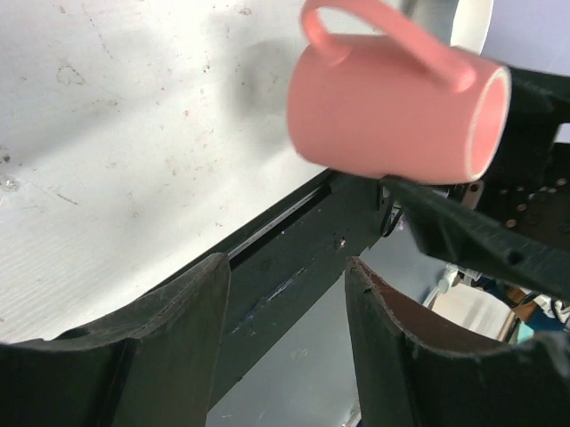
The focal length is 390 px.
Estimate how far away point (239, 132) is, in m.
0.28
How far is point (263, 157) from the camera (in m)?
0.31
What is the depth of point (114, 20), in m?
0.19
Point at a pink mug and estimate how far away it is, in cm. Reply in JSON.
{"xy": [397, 108], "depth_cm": 18.6}
